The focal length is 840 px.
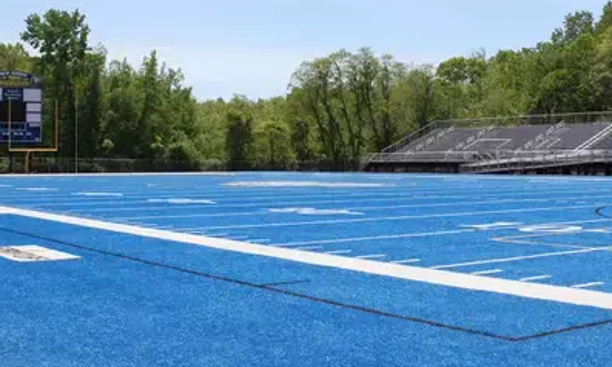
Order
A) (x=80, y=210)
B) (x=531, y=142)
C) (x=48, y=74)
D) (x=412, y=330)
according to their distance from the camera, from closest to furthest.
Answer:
(x=412, y=330)
(x=80, y=210)
(x=531, y=142)
(x=48, y=74)

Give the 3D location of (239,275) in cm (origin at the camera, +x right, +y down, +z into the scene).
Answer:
(-74, 103, 954)

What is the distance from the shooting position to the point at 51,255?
37.1ft

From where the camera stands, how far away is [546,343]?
6.23 m

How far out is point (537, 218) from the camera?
17.2 meters

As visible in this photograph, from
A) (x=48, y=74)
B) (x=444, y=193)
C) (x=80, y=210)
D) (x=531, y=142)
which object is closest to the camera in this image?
(x=80, y=210)

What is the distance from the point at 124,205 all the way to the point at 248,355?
16001 millimetres

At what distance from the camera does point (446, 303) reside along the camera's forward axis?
7.82 m

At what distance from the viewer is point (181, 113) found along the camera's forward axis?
80385 millimetres

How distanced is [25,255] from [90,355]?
5.81 meters

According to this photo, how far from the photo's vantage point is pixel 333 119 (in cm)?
7934

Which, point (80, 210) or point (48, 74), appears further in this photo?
point (48, 74)

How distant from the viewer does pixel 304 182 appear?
3889 cm

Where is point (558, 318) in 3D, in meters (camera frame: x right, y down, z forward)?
(2.14, 1.14, 7.09)

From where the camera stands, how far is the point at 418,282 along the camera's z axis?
29.4 feet

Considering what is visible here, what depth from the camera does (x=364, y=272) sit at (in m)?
9.76

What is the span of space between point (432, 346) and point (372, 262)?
437cm

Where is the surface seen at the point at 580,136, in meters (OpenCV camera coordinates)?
(18.73, -3.20, 56.81)

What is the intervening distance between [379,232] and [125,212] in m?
7.14

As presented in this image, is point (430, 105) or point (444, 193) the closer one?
point (444, 193)

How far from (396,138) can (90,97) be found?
2718cm

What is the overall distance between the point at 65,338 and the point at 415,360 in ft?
8.69
